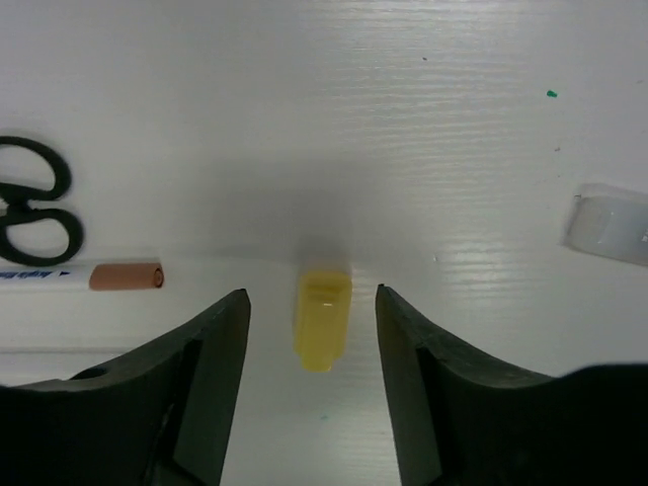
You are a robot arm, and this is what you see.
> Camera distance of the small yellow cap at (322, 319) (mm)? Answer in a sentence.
The camera is 175 mm from the small yellow cap at (322, 319).
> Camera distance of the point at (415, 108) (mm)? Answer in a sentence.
The camera is 158 mm from the point at (415, 108).
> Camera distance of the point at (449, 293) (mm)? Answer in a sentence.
The camera is 185 mm from the point at (449, 293).
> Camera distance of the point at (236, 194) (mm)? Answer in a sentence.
The camera is 174 mm from the point at (236, 194).
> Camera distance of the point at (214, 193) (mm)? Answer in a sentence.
The camera is 174 mm from the point at (214, 193).
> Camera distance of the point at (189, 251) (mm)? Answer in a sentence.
The camera is 184 mm from the point at (189, 251).
